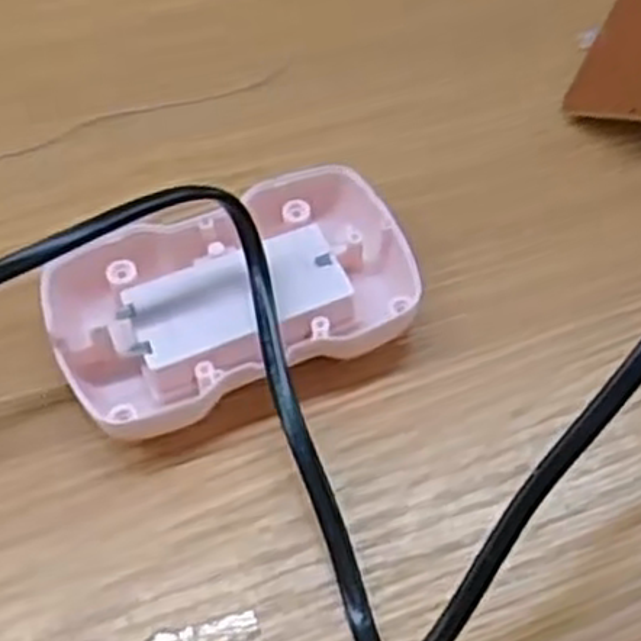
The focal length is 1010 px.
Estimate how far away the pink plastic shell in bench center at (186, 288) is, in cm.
26.0
